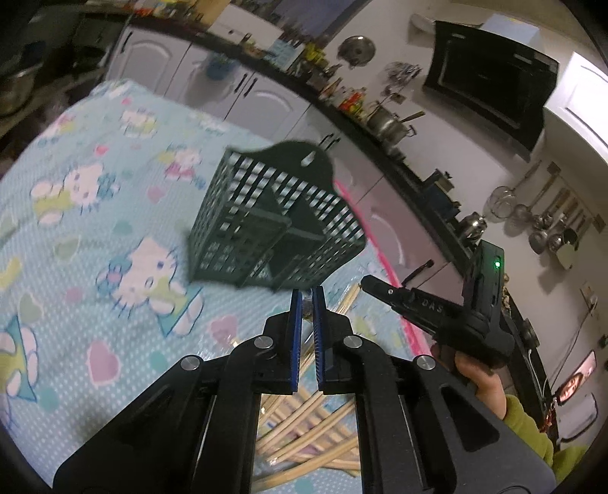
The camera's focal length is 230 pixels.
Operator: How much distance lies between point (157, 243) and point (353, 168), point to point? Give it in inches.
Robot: 32.4 in
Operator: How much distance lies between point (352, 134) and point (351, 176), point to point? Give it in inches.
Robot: 8.4 in
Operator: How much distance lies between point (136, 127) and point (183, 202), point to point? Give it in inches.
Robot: 8.3 in
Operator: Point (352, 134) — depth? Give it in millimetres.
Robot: 933 mm
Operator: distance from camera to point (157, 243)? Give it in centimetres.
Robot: 21.8 cm
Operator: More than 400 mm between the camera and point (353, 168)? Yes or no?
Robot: yes
